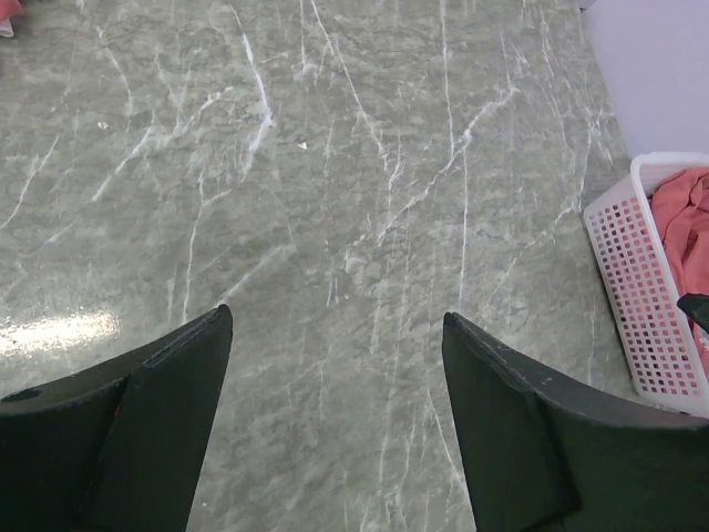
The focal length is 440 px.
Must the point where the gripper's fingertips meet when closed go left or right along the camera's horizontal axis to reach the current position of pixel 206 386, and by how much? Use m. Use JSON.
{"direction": "left", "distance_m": 0.037}

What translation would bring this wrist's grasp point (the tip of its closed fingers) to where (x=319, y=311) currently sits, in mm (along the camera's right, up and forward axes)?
(-25, -23, 256)

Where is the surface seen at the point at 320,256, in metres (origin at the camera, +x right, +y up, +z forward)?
(-0.031, 0.012, 0.418)

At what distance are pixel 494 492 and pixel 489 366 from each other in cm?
2.7

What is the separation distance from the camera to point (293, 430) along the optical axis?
0.369 metres

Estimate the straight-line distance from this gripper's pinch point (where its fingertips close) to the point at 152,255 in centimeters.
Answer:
25.6

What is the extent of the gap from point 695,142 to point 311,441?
0.739 metres

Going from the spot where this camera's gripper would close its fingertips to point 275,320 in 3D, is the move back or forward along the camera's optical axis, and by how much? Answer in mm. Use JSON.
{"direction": "forward", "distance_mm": 234}

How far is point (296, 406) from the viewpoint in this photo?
375 mm

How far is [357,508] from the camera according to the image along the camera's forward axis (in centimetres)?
37.9

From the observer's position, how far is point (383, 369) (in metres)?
0.422

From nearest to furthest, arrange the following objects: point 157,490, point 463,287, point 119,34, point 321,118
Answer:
point 157,490 → point 119,34 → point 321,118 → point 463,287

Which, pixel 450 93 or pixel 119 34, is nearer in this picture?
pixel 119 34

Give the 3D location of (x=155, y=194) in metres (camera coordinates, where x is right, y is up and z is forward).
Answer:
(-0.165, 0.062, 0.361)

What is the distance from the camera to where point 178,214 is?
366mm

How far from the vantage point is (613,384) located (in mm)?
575

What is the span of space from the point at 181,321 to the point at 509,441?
31.2 cm

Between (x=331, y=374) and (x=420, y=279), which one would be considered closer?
(x=331, y=374)

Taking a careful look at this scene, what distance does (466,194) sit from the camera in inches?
20.78

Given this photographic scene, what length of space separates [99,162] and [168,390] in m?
0.316

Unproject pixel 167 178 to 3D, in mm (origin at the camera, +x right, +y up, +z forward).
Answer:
(-158, 77, 369)

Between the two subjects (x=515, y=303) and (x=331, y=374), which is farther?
(x=515, y=303)

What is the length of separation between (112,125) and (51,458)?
36.4 cm

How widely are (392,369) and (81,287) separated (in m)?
0.277

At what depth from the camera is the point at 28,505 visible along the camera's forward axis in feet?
0.204

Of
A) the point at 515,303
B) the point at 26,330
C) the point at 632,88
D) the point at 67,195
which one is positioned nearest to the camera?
the point at 26,330

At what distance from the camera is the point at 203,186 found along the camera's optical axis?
0.381m
